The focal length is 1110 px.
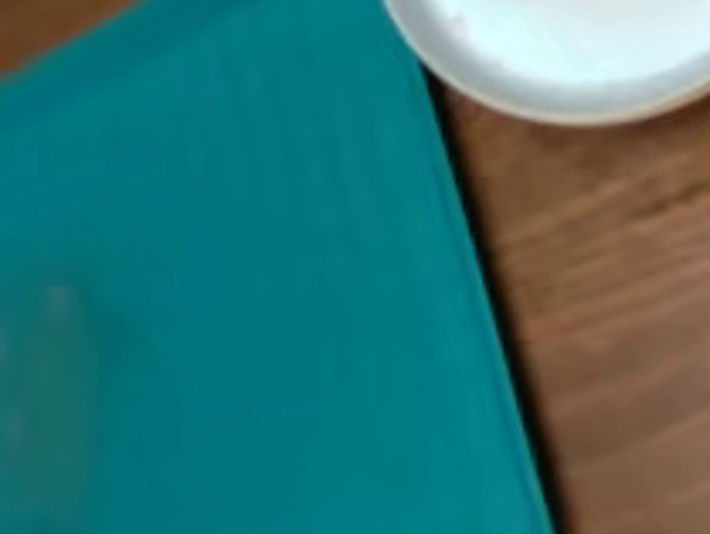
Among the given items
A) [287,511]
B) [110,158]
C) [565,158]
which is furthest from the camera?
[110,158]

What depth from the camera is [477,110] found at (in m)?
0.42

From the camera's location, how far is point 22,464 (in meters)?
0.54

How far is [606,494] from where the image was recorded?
379mm

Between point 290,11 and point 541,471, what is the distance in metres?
0.21

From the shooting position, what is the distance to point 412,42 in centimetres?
40.2

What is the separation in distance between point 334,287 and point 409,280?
0.03 m

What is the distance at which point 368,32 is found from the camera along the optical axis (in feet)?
1.47

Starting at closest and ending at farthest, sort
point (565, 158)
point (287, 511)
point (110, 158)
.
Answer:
point (565, 158) → point (287, 511) → point (110, 158)

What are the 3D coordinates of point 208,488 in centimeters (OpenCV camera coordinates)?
(-5.5, 8.9, 47.6)

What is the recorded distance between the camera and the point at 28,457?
53.2 cm

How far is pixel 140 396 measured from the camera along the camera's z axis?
1.640 feet

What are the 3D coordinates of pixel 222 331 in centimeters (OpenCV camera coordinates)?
(-5.1, 2.6, 47.9)

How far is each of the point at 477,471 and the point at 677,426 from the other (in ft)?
0.26

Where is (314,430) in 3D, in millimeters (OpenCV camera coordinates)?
(-13, 64, 450)

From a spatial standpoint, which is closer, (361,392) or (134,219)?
(361,392)

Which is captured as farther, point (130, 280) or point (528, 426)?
point (130, 280)

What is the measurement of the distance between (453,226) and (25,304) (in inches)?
8.65

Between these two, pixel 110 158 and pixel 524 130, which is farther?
pixel 110 158

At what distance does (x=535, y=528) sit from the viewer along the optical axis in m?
0.39

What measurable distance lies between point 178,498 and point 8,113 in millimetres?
196

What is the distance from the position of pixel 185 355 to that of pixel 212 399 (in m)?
0.02

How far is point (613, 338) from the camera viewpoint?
38.2cm
